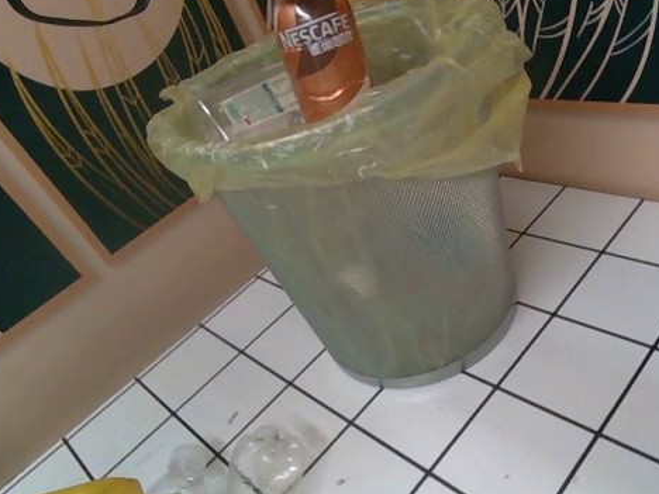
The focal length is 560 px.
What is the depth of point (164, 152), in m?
0.386
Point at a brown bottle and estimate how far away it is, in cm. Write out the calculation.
Location: (324, 55)
Endpoints: (281, 52), (357, 30)
Span in the image = √((357 − 281)² + (52 − 30)²) = 79 px
Actual span ≈ 5.0 cm
Distance = focal length × actual span ÷ span in the image = 560 × 5.0 ÷ 79 = 35.4 cm
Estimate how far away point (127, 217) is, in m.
0.702
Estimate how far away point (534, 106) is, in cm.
65.4
